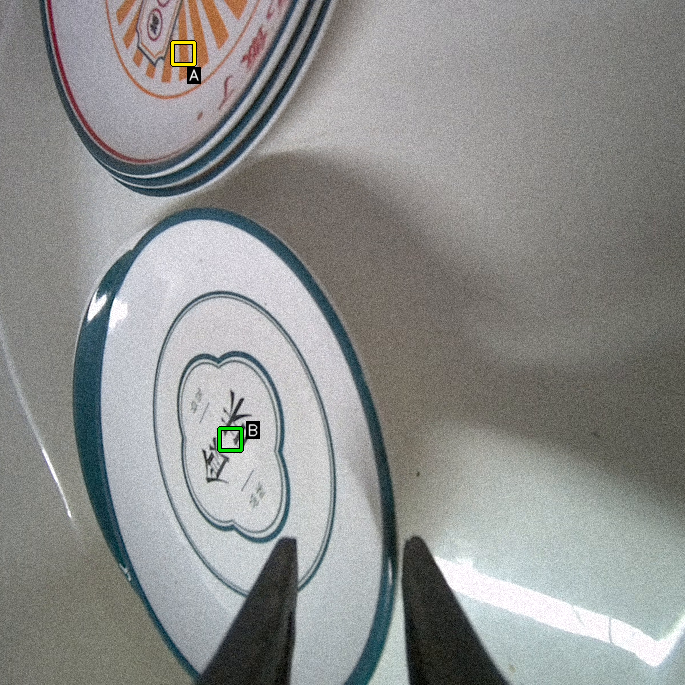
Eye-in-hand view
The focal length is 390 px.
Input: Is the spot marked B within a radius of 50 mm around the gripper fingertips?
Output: no
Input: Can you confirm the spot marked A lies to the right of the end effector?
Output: no
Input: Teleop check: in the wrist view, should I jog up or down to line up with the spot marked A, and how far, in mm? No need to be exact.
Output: up 113 mm
